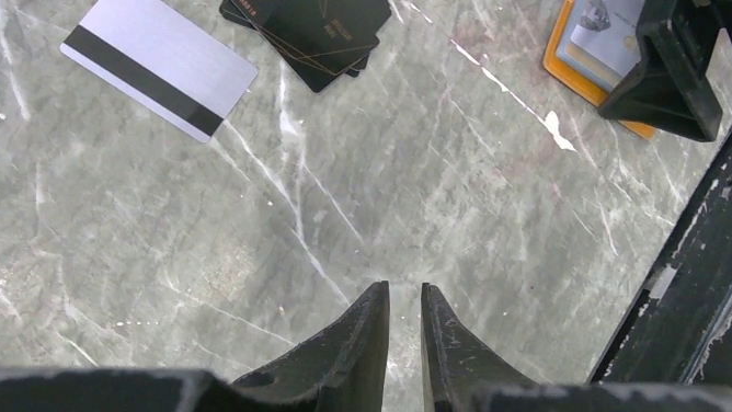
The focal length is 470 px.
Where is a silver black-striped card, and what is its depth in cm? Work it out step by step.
Pixel: (158, 56)
Endpoints: (133, 97), (187, 19)
Size in the image = sqrt((187 - 133)^2 + (97 - 19)^2) = 95 px
Actual size: about 5.4 cm
Distance from the camera = focal length * actual size / size in the image = 470 * 5.4 / 95 = 26.7 cm
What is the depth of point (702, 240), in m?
0.368
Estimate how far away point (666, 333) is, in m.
0.355
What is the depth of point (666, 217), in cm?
35.9
